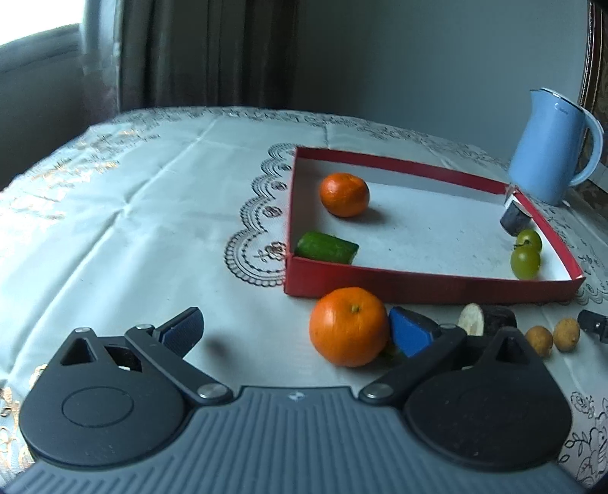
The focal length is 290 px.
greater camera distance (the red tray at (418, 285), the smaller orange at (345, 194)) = The smaller orange
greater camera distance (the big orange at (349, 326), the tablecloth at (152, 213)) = The tablecloth
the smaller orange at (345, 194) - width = 4.5 cm
